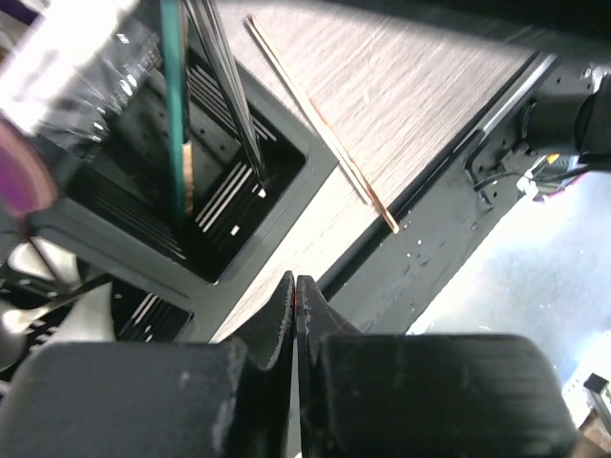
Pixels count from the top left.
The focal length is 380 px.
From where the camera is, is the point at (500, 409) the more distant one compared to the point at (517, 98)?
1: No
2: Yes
1
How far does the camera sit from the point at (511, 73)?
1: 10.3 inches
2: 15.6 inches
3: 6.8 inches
2
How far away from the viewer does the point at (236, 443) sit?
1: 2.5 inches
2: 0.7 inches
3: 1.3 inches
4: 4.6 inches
3
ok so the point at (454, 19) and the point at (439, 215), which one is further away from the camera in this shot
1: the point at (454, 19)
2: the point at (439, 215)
2
